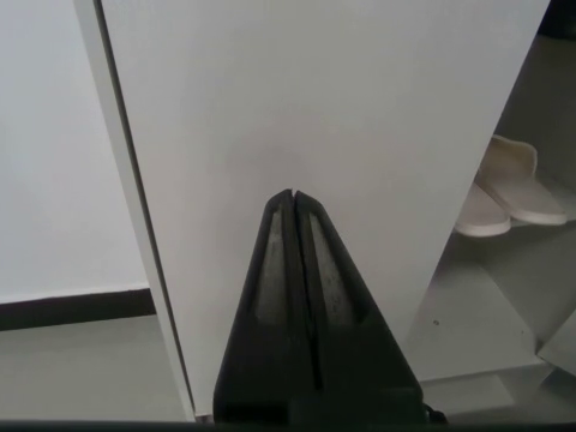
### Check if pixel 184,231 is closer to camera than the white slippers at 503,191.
yes

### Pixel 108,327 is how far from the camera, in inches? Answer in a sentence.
Relative to the camera, pixel 108,327 sits at a depth of 29.9 inches.

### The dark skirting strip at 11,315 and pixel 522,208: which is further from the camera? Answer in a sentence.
In this photo, of the dark skirting strip at 11,315 and pixel 522,208, the more distant one is the dark skirting strip at 11,315.

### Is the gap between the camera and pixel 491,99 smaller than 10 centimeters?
no

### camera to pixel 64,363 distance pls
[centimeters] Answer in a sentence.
From where the picture was taken, pixel 64,363 is about 69.8 centimeters away.

